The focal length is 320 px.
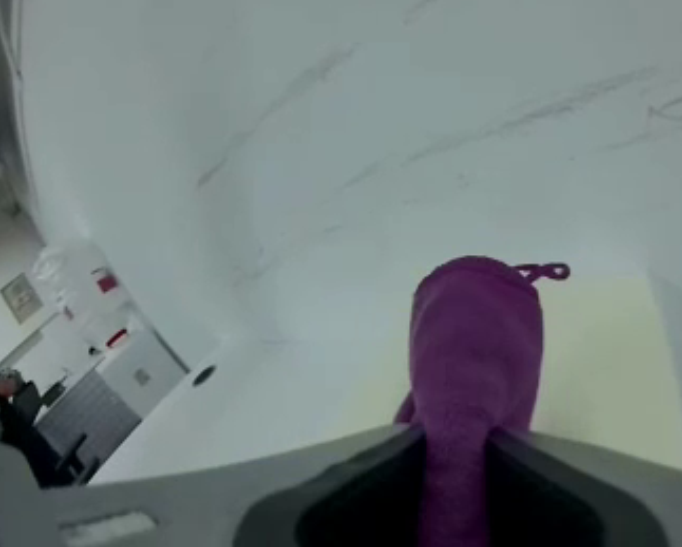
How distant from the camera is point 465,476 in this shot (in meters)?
0.086

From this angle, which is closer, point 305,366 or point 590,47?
point 590,47

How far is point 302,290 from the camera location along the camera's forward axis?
48.7cm

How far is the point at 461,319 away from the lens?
10.4 cm

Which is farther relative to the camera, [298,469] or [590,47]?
[590,47]

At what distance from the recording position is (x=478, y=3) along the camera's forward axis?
166 mm

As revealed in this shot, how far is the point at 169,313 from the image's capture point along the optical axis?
1093mm

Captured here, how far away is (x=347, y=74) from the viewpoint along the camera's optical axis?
26.0cm

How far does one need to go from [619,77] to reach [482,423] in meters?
0.225

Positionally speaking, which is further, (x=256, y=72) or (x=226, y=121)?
(x=226, y=121)

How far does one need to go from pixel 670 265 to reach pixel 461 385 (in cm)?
23.1

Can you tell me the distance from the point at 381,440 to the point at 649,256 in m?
0.248

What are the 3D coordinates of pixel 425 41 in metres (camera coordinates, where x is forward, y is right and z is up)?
(0.204, 0.053, 0.176)

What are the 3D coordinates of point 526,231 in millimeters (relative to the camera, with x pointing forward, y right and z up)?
(233, 152, 37)

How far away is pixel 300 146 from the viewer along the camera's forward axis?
0.338m

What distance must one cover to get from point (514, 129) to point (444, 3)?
10.8 cm

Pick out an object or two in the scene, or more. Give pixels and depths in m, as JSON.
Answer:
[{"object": "purple cloth", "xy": [478, 349], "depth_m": 0.098}]

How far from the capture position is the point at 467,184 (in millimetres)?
246
